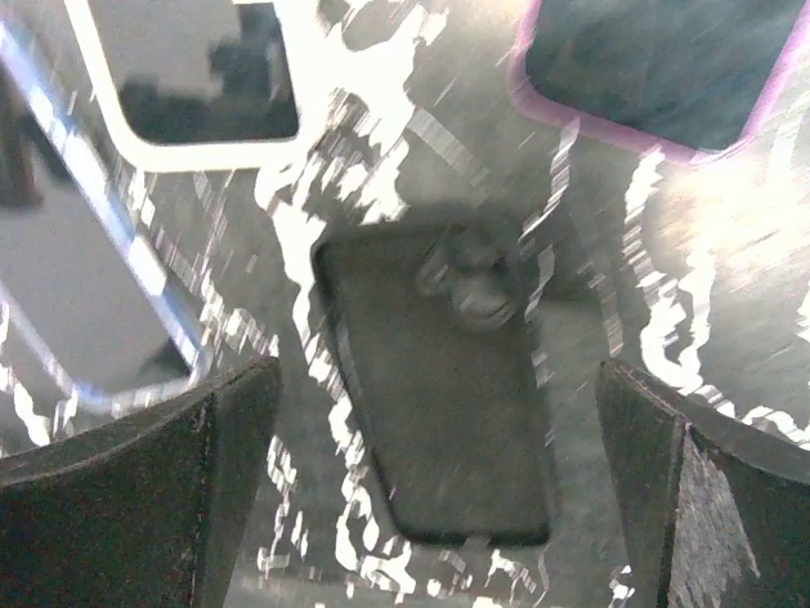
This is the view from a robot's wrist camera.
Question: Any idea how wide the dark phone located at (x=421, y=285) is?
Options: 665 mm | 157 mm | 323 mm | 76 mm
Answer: 76 mm

